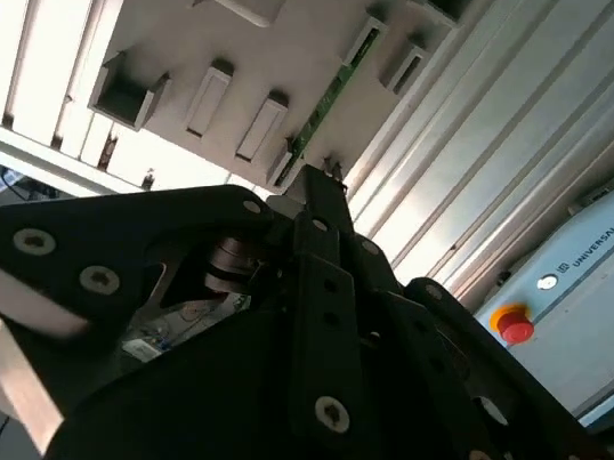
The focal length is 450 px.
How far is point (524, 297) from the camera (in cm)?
40.5
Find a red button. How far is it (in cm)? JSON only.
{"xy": [514, 325], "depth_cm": 39.8}
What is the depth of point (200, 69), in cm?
33.2
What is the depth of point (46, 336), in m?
0.072
